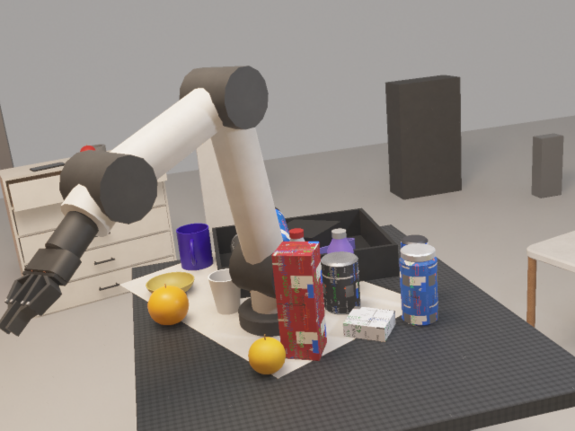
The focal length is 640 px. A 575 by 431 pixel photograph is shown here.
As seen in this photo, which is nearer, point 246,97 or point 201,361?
point 246,97

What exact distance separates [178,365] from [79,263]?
33.6 centimetres

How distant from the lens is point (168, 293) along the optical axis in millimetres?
1284

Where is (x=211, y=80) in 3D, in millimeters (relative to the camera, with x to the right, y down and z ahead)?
(-126, -224, 1061)

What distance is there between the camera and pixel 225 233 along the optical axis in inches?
65.53

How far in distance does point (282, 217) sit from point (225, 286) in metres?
0.254

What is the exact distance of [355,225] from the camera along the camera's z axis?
5.620 ft

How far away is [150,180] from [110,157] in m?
0.073

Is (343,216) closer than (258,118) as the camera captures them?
No

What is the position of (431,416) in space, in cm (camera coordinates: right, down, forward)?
(21.2, 29.5, 95.4)

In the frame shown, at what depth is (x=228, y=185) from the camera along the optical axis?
1.149 metres

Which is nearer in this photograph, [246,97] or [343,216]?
[246,97]

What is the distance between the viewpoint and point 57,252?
0.900 m

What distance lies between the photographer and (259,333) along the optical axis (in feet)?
4.028

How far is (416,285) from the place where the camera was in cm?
118.9

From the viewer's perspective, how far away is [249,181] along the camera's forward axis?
1135mm

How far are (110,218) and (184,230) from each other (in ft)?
2.256

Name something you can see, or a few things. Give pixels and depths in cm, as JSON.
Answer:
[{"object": "cup", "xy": [225, 292], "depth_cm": 131.2}, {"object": "box", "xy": [300, 299], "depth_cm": 109.9}, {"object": "bowl", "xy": [171, 279], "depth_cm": 151.0}, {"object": "can", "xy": [340, 282], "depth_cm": 126.5}]
